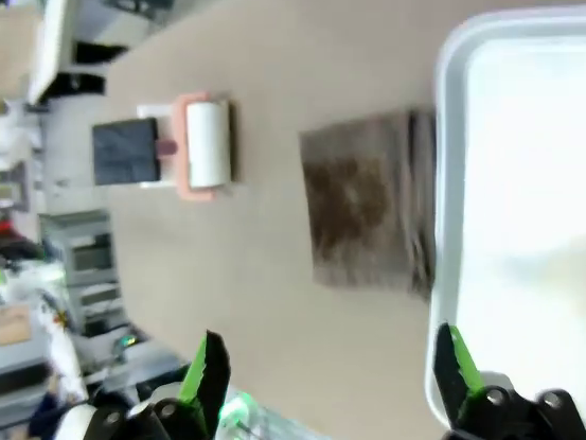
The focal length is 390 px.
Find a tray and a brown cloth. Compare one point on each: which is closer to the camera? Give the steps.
Tray: at (544, 230), depth ≈ 26.4 cm
Brown cloth: at (368, 168), depth ≈ 35.6 cm
Depths: 26.4 < 35.6
Answer: tray
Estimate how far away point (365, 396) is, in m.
0.40
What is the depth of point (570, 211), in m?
0.25
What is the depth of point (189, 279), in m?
0.60
